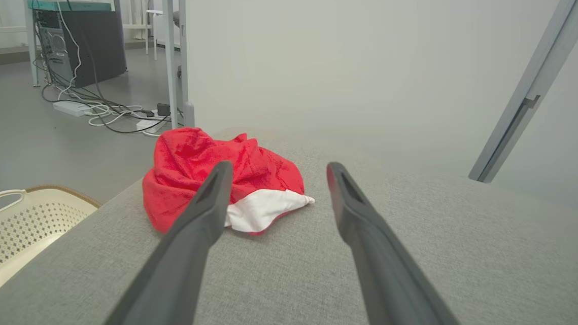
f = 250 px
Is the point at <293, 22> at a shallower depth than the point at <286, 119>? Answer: yes
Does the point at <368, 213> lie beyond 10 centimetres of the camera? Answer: no
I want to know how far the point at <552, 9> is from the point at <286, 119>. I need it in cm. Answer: 71.0 centimetres
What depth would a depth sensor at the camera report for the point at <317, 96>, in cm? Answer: 77.1 centimetres
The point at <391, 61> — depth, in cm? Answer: 65.8 centimetres
